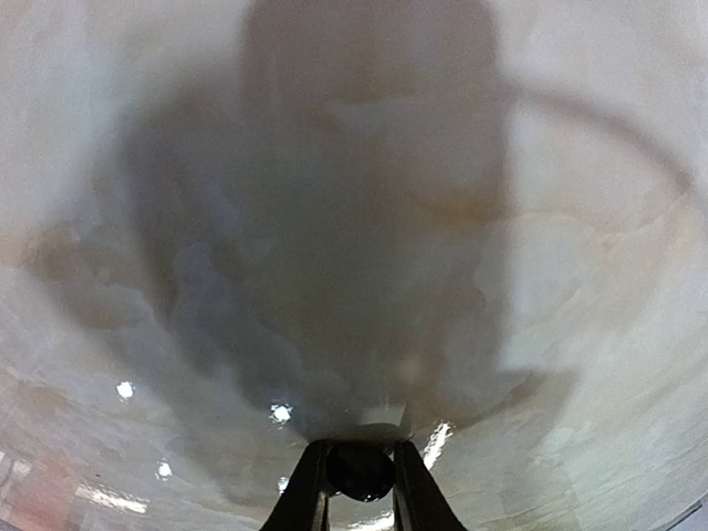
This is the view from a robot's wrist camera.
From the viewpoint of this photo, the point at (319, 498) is 2.9 inches away.
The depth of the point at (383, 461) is 3.5 inches.
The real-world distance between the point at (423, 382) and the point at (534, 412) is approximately 1.5 inches.
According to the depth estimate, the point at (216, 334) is 2.8 inches from the camera.
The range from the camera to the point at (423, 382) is 3.2 inches.
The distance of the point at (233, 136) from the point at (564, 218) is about 2.3 inches.
